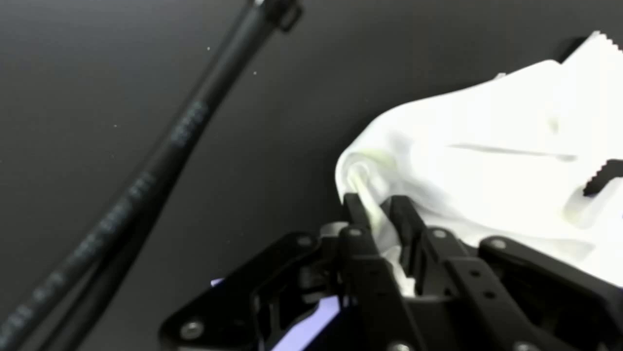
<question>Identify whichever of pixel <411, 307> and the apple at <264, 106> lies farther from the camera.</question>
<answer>Not in view</answer>
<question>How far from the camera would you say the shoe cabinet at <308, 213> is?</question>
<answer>Not in this picture</answer>
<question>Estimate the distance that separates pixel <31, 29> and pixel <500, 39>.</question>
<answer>0.208 metres</answer>
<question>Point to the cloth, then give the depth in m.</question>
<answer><487, 146>, 0.161 metres</answer>
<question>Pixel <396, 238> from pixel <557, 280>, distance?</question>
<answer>0.062 metres</answer>
